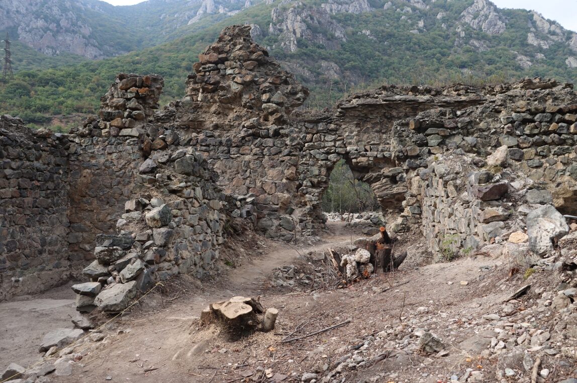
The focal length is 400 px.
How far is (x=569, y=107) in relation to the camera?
7285mm

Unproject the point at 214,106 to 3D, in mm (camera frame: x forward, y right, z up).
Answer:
(12031, -2207, 2536)

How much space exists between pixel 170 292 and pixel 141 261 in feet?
1.85

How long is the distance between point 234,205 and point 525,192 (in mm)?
5676

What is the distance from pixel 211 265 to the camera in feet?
20.7

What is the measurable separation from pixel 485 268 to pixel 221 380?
105 inches

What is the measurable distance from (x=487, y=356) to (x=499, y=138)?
635cm

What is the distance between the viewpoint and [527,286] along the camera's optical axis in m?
2.78

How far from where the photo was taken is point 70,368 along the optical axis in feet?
10.9

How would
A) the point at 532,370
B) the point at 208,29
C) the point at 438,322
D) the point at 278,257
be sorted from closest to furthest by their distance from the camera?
the point at 532,370 < the point at 438,322 < the point at 278,257 < the point at 208,29

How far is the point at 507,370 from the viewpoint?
191 centimetres

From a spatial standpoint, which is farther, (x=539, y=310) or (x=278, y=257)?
(x=278, y=257)

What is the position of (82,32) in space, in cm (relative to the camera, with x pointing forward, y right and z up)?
(4984, -2539, 1962)

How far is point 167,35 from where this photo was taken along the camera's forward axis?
56344 millimetres

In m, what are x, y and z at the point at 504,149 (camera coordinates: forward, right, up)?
(6.34, 3.39, 0.66)

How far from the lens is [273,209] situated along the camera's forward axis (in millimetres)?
10398

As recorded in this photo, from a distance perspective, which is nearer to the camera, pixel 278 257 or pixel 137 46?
pixel 278 257

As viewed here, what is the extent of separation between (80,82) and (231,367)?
3098cm

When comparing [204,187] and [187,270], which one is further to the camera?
[204,187]

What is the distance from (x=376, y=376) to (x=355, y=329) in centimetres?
94

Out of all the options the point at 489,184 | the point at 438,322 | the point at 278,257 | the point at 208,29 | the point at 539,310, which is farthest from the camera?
the point at 208,29

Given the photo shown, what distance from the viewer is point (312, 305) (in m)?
4.30

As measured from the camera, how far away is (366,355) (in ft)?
8.46
